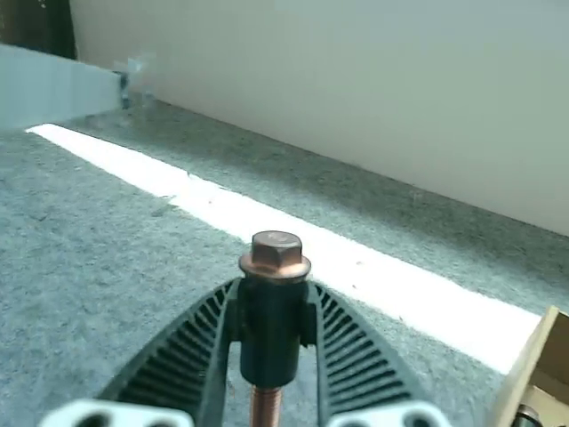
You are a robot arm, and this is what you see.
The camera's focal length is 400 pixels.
camera distance: the surface at 181,351 less than the surface at 422,206?
A. Yes B. No
=> A
The surface at 330,356 and the surface at 153,152: which is further from the camera?
A. the surface at 153,152 B. the surface at 330,356
=> A
Could you check if the surface at 40,377 is closer to the camera than 100 mm?
A. Yes B. No
=> B
